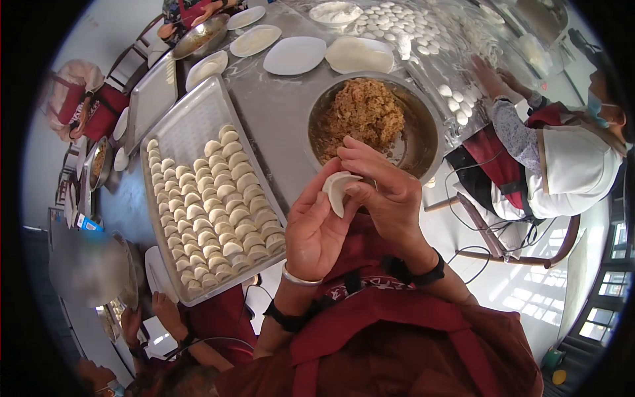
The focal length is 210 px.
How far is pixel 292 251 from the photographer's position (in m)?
0.229

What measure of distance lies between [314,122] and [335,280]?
0.334m

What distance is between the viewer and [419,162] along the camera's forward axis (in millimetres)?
405

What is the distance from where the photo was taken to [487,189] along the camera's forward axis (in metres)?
0.499

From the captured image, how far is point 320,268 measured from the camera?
0.811 feet

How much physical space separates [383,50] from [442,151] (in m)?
0.367

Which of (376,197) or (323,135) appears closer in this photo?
(376,197)

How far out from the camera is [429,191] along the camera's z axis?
1.026 metres

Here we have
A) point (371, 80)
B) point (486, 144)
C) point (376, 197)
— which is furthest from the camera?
point (486, 144)

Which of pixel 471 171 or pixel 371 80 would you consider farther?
pixel 471 171

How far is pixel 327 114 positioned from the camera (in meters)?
0.433

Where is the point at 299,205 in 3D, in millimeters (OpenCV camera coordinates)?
(-40, 9, 250)

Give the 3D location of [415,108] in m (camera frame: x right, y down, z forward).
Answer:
(0.191, -0.204, 0.405)

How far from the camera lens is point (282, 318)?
264 millimetres

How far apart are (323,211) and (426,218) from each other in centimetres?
96.9

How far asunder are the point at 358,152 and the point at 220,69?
0.599m

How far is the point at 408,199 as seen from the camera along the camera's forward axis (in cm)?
21.3

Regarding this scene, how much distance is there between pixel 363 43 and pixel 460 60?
0.354 metres

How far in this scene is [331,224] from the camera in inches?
10.26

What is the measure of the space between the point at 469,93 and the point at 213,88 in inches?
31.41

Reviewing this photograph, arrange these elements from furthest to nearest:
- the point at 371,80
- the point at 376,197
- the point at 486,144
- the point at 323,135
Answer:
the point at 486,144
the point at 323,135
the point at 371,80
the point at 376,197

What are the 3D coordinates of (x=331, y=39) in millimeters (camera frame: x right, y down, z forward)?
(-2, -523, 523)
